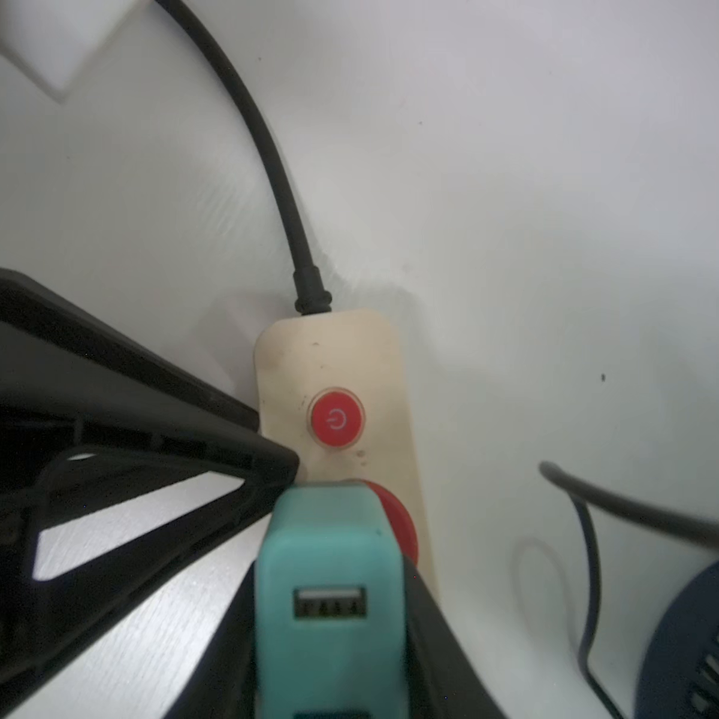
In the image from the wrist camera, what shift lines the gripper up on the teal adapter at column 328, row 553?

left 0.0 centimetres, up 2.5 centimetres

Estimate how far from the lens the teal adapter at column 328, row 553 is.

7.3 centimetres

